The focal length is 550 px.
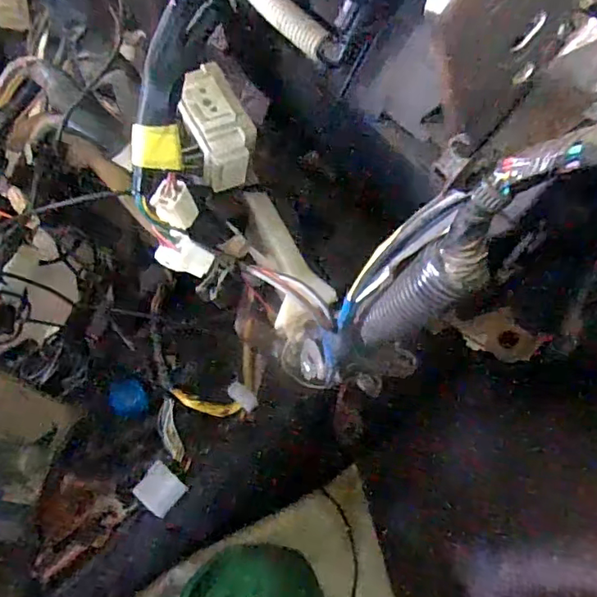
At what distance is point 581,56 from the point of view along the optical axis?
0.637 feet

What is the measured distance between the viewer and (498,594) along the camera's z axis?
1.640ft

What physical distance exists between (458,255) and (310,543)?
1.596 ft

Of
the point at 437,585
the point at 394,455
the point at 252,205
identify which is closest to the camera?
the point at 252,205

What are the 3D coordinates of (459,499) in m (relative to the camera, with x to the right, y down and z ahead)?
(0.160, 0.200, 0.544)

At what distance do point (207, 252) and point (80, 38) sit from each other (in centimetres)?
16.6

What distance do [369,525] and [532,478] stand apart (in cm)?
18.6

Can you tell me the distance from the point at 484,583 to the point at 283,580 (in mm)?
188

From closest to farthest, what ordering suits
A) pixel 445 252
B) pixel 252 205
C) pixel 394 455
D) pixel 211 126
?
1. pixel 445 252
2. pixel 211 126
3. pixel 252 205
4. pixel 394 455

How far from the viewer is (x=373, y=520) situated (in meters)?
0.593

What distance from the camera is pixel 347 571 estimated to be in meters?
0.582

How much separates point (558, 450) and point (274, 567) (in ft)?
0.910

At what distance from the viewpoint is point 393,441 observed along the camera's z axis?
0.599 m

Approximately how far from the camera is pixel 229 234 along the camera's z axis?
350mm

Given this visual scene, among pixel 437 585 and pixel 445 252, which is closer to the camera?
pixel 445 252

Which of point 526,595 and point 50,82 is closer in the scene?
point 50,82

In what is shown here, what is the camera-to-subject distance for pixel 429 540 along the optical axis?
21.87 inches

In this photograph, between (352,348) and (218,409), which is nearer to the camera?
(352,348)

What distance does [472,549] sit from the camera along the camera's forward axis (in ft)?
1.726

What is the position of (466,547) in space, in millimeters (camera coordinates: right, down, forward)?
(163, 241, 530)

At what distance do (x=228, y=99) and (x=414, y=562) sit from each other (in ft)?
1.582

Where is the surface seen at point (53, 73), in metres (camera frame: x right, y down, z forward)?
(-0.132, -0.121, 0.294)

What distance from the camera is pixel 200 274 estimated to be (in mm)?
269
